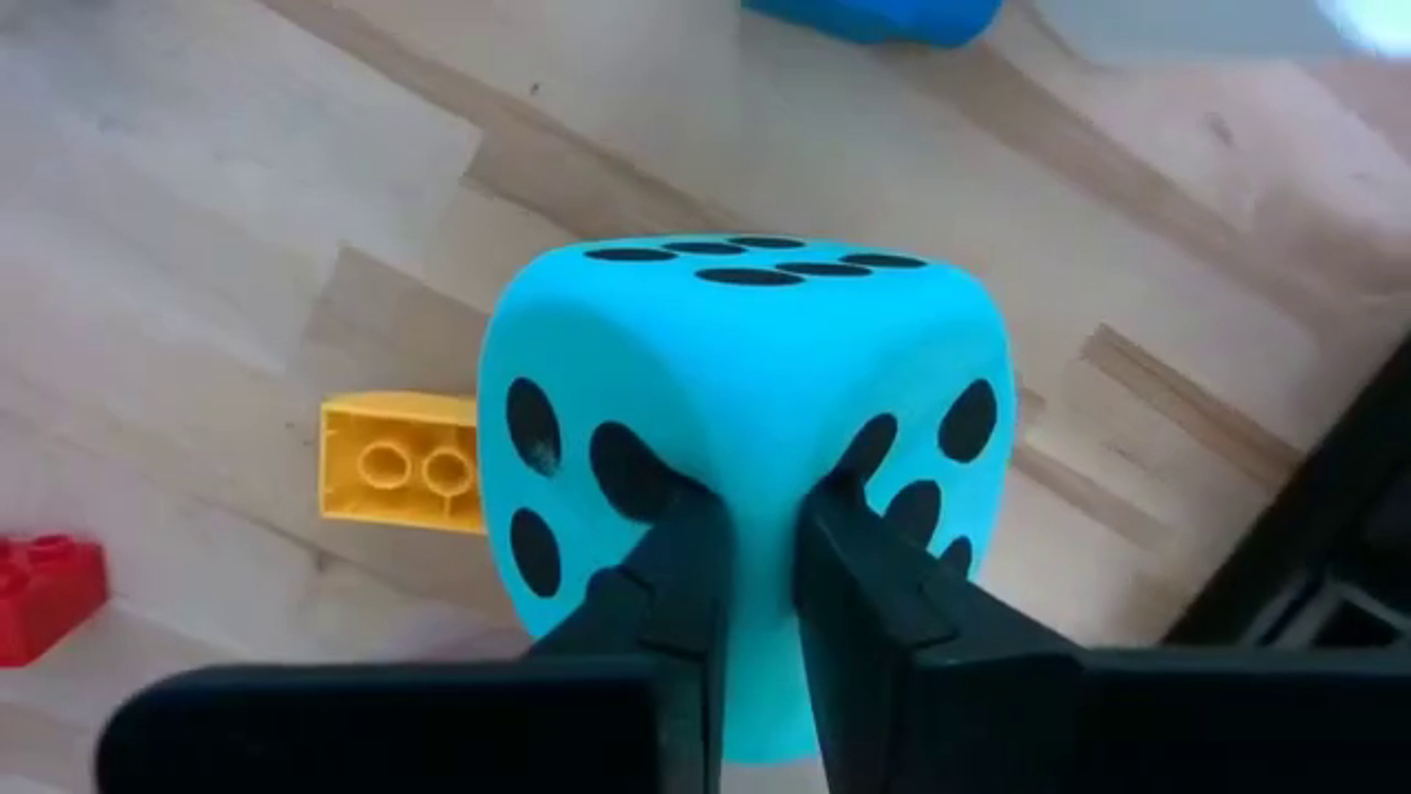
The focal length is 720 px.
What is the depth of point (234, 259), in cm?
19.1
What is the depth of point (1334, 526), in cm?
22.2
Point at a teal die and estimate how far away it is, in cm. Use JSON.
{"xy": [746, 362], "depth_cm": 10.1}
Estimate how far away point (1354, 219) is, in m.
0.220
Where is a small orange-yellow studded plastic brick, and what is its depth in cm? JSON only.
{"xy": [400, 477], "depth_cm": 19.2}
